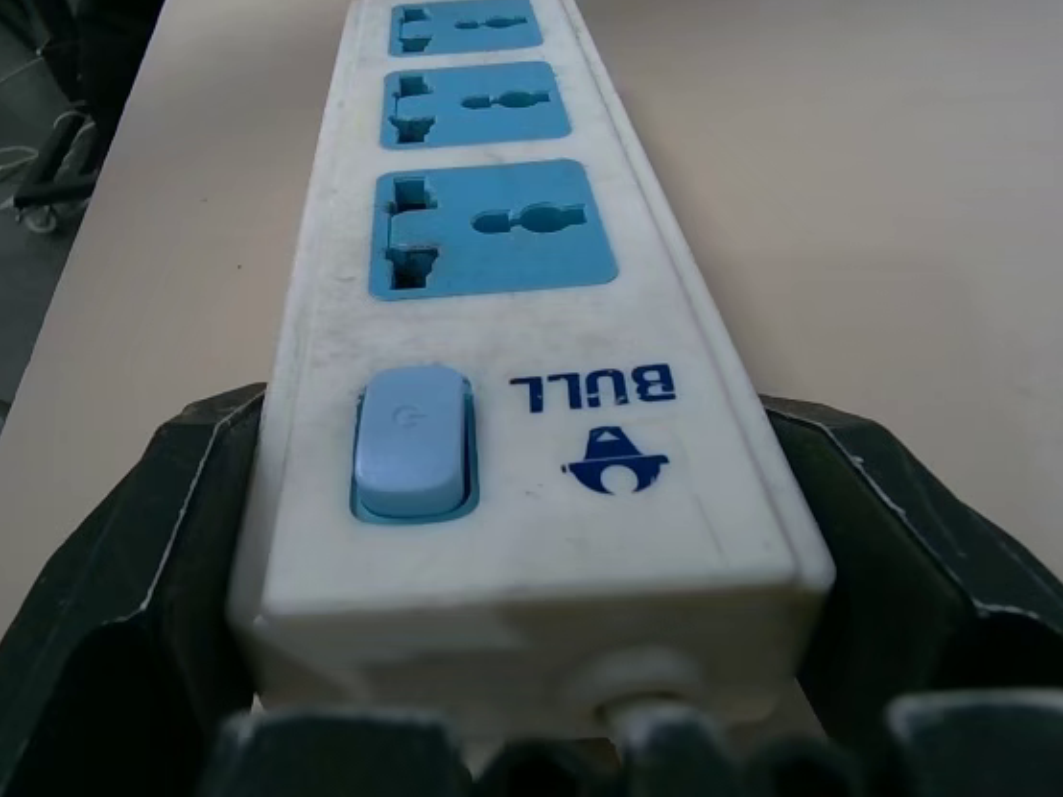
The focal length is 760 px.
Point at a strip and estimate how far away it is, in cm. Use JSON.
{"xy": [494, 262], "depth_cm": 9.8}
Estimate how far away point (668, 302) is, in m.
0.088
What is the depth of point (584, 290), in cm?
9.1
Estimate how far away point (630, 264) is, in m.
0.095
